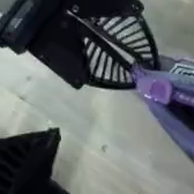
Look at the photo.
So how far is the surface at (112, 116) from the surface at (136, 186)? Answer in a sentence. Answer: The surface at (112, 116) and the surface at (136, 186) sit about 8.2 cm from each other.
What distance separates the surface at (161, 23) from the surface at (134, 154)? Answer in a sentence. Answer: As the crow flies, the surface at (161, 23) to the surface at (134, 154) is 14.1 cm.
Guess how far the surface at (74, 46) is from the lens. Answer in a sentence. Answer: The range from the camera to the surface at (74, 46) is 34.2 cm.
Could you estimate how far the surface at (188, 16) is from the camera? Answer in a sentence. Answer: The camera is separated from the surface at (188, 16) by 42.6 cm.
From the surface at (188, 16), how far is the surface at (74, 46)? Answer in a sentence. Answer: The Euclidean distance from the surface at (188, 16) to the surface at (74, 46) measures 14.6 cm.
Distance of the surface at (161, 23) from the lens? Answer in a sentence. Answer: The scene depth at the surface at (161, 23) is 44.6 cm.
Can you tell how far the surface at (134, 154) is from the camera? Answer in a sentence. Answer: The distance between the lens and the surface at (134, 154) is 44.2 cm.
